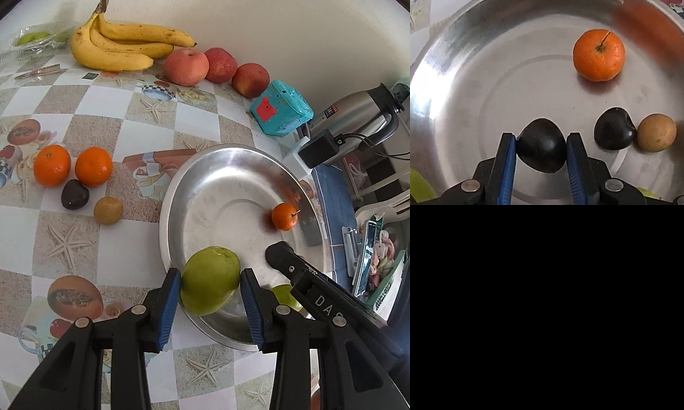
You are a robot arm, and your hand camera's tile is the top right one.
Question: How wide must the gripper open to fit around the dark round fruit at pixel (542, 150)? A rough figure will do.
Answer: Around 27 mm

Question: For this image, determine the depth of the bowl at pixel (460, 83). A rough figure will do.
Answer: Around 200 mm

